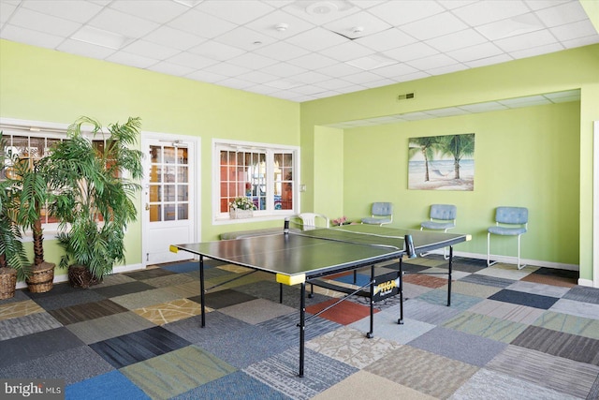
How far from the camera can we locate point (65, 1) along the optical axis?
389 cm

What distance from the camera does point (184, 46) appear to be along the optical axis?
16.8 ft

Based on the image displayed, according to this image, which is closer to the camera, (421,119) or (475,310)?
(475,310)

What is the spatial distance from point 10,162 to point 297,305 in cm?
402

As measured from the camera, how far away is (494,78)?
19.2 feet

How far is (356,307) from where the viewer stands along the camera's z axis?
430 centimetres

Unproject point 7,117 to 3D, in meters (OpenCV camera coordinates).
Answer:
(-3.56, -1.00, 4.96)

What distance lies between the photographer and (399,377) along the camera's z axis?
9.22ft

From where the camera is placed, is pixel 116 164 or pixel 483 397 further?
pixel 116 164

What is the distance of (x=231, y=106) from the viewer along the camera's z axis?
7.32 m

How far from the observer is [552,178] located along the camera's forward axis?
6250mm

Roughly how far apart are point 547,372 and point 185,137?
18.7ft

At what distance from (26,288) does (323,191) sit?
535cm

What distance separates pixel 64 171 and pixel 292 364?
133 inches

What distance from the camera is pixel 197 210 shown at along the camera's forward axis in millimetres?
6941

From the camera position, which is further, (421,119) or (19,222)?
(421,119)

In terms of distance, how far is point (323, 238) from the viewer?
4.35 meters

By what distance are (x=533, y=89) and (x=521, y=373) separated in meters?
4.11

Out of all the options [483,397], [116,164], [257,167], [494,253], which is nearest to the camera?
[483,397]

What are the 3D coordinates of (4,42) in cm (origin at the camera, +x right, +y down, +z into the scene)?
(-355, -189, 490)

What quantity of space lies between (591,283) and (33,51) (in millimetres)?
7663

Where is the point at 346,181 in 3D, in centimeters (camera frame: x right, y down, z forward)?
(103, -41, 887)

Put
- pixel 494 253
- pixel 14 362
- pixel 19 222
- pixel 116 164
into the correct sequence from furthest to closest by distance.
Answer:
pixel 494 253 > pixel 116 164 > pixel 19 222 > pixel 14 362
